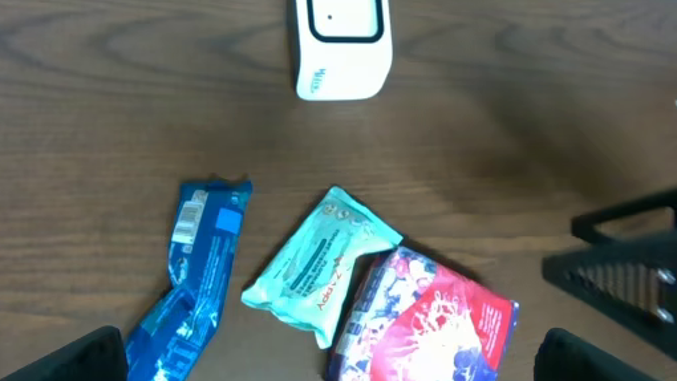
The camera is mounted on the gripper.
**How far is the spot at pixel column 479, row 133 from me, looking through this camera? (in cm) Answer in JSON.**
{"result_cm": 47.7}

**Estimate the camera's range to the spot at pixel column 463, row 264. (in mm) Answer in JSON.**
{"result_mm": 417}

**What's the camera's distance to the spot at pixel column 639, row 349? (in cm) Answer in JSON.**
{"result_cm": 43.7}

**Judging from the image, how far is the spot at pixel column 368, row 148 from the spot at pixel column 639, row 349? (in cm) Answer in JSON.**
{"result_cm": 34.3}

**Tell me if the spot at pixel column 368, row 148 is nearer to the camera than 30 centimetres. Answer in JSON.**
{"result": false}

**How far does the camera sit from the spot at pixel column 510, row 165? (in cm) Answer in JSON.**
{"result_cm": 47.3}

